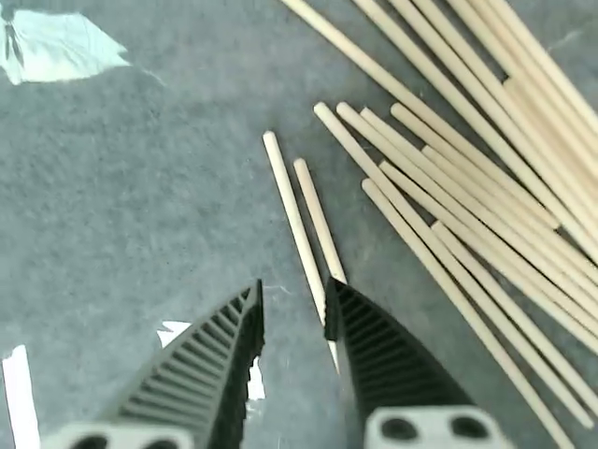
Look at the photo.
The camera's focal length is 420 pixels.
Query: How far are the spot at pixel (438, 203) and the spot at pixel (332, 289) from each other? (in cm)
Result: I get 8.5 centimetres.
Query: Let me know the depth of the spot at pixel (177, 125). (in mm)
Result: Somewhere near 193 millimetres.
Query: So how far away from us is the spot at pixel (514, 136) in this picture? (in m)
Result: That's 0.186 metres.
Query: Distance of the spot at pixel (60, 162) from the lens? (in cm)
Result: It's 19.6 centimetres away.
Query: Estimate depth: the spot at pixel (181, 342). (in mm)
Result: About 99 millimetres from the camera.
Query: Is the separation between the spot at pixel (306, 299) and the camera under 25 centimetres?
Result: yes
